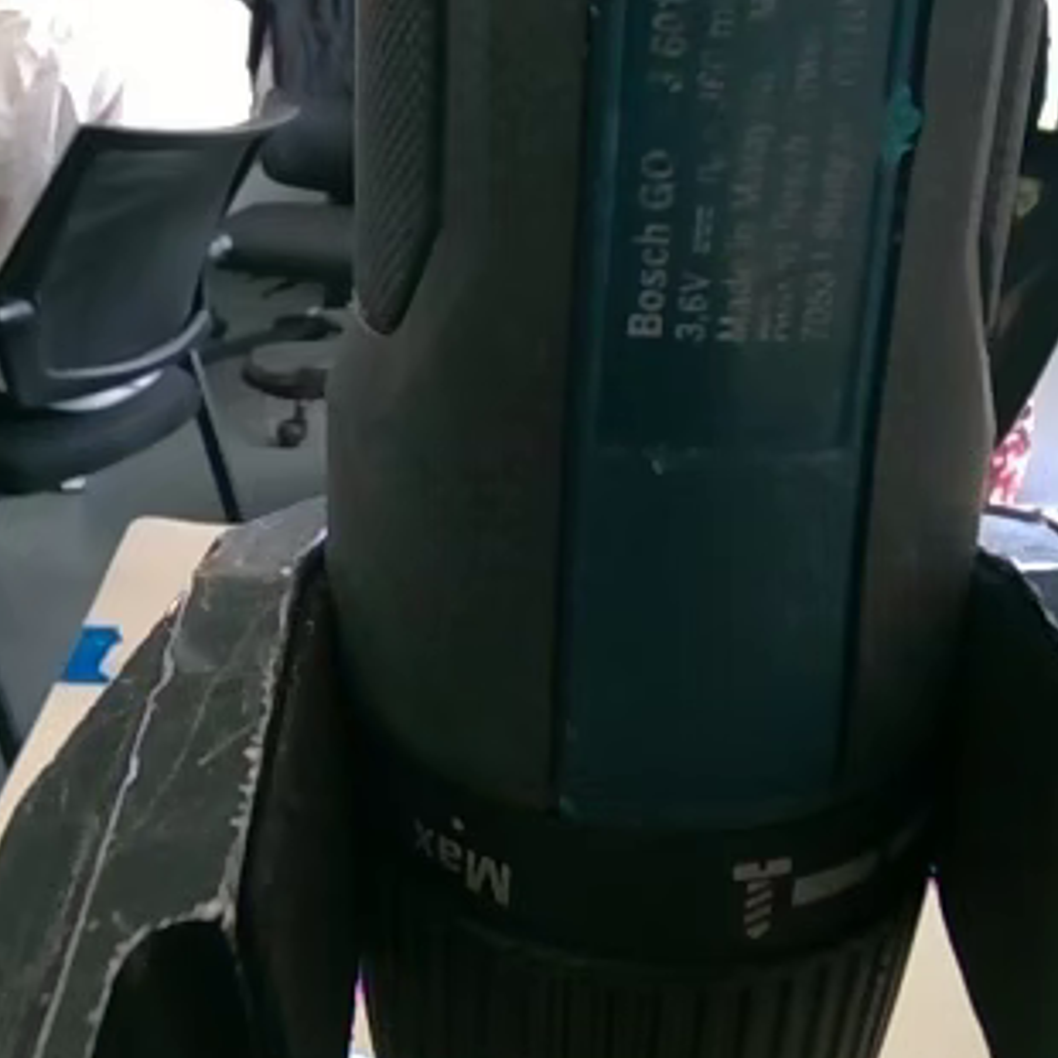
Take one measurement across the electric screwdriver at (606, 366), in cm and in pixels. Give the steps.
Physical size ≈ 3.3 cm
Opposite edges: (343, 356), (988, 381)
Size in the image = sqrt((988 - 343)^2 + (381 - 356)^2) = 645 px
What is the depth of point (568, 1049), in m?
0.08
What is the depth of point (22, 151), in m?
1.44
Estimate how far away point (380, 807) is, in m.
0.08
